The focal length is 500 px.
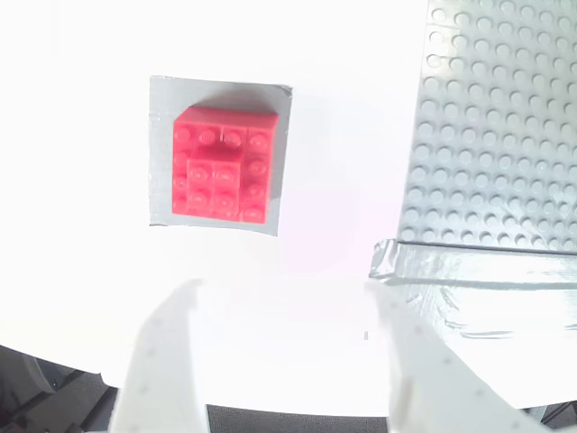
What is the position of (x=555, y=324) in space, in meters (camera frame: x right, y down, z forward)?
(0.114, 0.060, 0.200)

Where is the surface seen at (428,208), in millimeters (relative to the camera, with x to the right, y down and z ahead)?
(41, 4, 178)

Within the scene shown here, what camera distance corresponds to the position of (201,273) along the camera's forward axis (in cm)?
19.2

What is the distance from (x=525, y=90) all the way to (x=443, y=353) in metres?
0.114

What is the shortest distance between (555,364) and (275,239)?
159mm

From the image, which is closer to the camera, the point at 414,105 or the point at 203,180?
the point at 203,180

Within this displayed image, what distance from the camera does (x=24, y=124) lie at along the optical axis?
0.546 feet

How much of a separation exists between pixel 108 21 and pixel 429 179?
0.130 metres

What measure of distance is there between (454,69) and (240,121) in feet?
0.240

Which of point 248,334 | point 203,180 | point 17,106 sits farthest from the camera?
point 248,334

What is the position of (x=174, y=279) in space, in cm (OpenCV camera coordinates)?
(-5.8, 3.3, 19.3)

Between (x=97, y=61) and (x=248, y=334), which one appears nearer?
(x=97, y=61)

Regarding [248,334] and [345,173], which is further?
[248,334]

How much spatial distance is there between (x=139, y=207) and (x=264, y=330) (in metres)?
0.074

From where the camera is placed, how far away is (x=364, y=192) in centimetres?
17.7

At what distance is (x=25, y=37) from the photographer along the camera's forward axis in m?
0.151

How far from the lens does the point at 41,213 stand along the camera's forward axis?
18.3 centimetres

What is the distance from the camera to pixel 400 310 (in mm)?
97

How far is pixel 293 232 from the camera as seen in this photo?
0.184 m

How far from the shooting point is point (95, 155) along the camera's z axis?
0.565 ft

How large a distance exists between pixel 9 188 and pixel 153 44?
9.7cm

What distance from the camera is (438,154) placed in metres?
0.168

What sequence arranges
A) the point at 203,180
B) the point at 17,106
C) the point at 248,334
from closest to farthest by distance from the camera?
the point at 203,180 < the point at 17,106 < the point at 248,334
